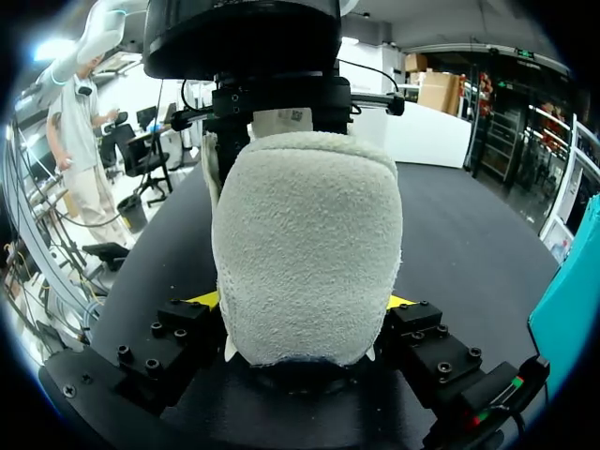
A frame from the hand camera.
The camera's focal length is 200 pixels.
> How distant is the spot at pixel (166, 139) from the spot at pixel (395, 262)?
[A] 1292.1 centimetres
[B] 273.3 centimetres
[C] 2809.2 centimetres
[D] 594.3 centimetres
B
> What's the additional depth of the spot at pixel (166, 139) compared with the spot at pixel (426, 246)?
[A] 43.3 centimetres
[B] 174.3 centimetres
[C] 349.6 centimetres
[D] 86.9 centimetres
B
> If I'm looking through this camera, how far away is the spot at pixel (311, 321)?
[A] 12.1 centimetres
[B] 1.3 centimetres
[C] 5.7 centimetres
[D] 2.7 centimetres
C
